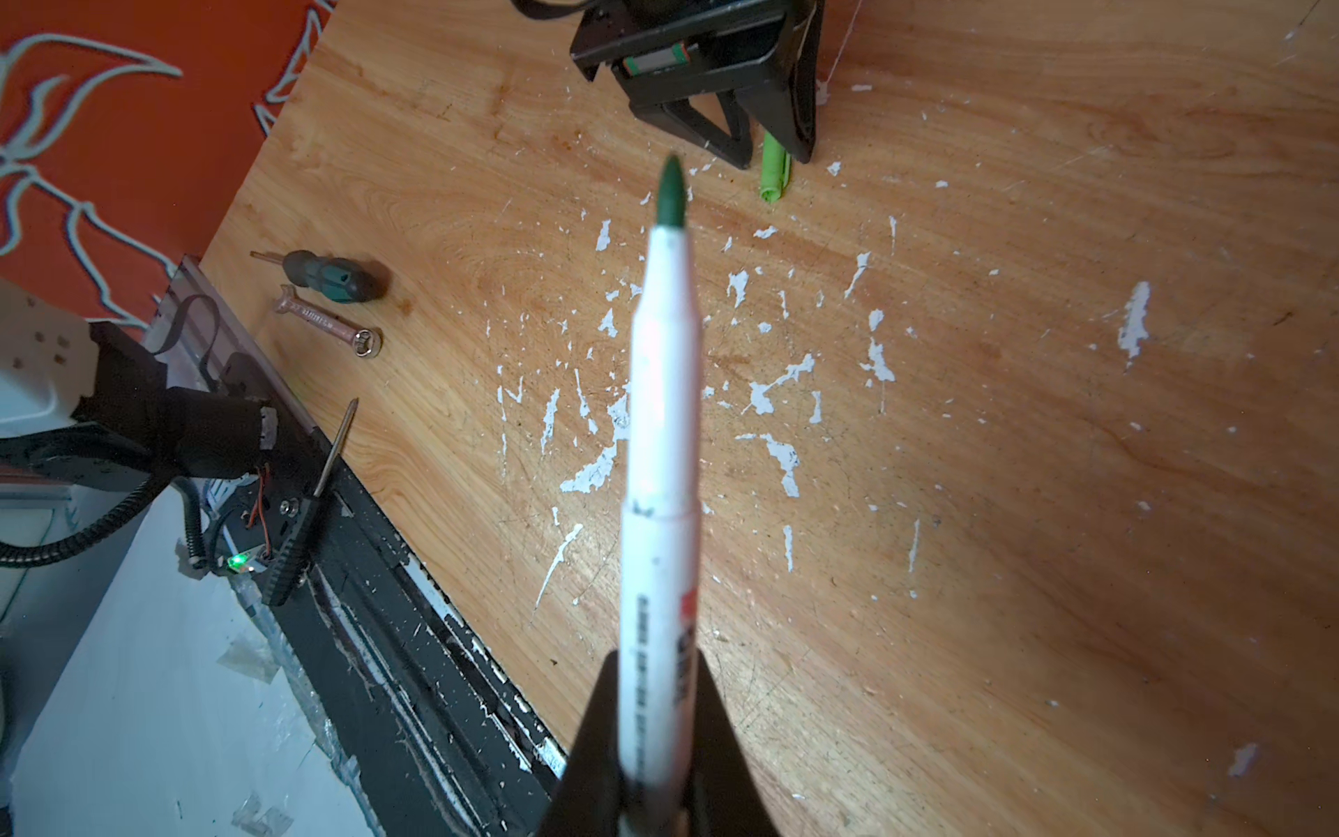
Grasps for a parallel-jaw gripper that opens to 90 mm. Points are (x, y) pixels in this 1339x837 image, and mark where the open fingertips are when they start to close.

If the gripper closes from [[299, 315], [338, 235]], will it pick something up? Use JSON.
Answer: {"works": true}

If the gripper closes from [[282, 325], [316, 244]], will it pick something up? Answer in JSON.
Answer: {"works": false, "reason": "slips"}

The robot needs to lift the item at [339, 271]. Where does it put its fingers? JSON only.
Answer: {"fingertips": [[329, 310], [351, 255]]}

